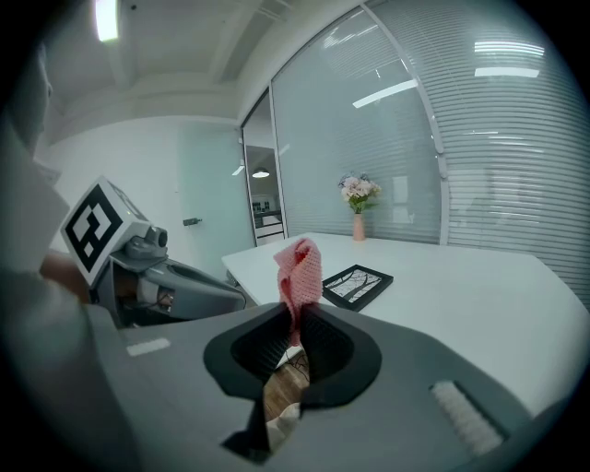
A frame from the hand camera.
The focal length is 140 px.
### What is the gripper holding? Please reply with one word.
Cloth

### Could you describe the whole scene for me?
A grey and black gripper is holding a pink textured cloth near a white table, where a pink vase of pale flowers stands beside a black frame lying flat. On the left is another grey device with a black-and-white square marker on it. Behind the table are glass partitions with blinds and a doorway, and bright lights are on overhead.

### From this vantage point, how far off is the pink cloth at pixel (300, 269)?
Its depth is about 0.106 m.

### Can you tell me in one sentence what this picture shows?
A gripper holds up a piece of pink cloth in front of a white table with a vase of flowers and a black-framed item on it.

